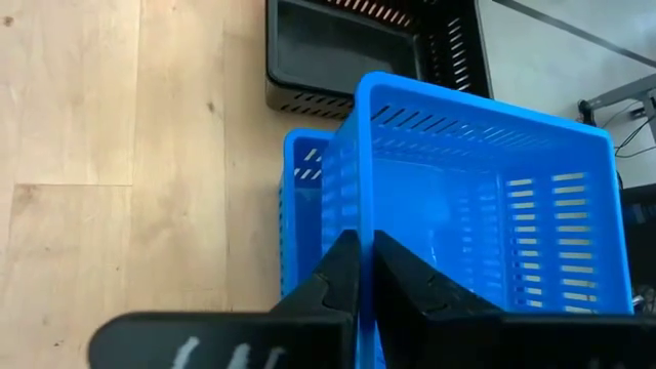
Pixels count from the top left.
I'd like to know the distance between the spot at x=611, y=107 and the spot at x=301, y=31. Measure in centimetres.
It comes to 265 cm.
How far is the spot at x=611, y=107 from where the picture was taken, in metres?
Estimated at 2.11 m.
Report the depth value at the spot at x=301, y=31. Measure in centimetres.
About 23 cm from the camera.
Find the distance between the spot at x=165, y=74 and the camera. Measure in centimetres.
It's roughly 19 cm from the lens.
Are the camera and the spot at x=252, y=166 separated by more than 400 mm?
No
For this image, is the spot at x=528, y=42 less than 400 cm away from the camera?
Yes
